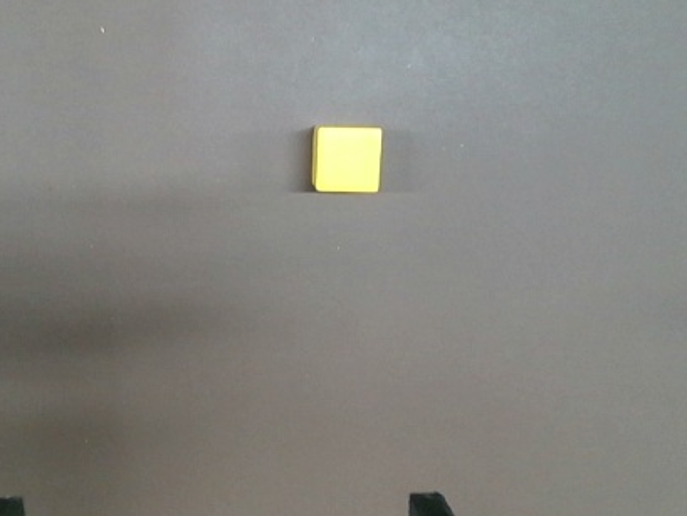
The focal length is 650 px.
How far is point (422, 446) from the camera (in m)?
0.62
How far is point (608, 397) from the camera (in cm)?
60.2
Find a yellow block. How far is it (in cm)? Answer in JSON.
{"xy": [345, 152], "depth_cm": 51.0}
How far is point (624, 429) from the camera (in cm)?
61.0
